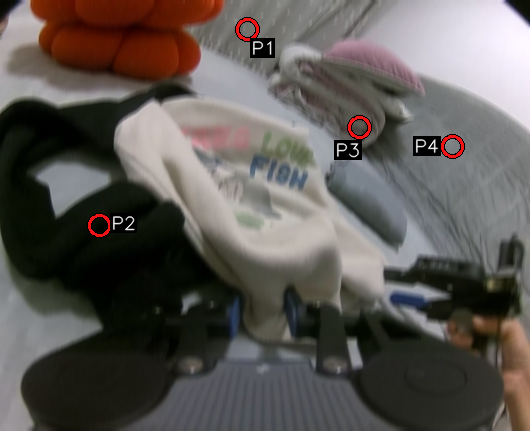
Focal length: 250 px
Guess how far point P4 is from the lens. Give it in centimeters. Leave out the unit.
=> 72.0
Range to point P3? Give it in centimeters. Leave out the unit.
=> 92.6
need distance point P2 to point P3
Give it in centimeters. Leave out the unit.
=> 105.8
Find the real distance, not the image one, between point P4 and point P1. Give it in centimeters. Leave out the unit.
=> 195.8
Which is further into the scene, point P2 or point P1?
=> point P1
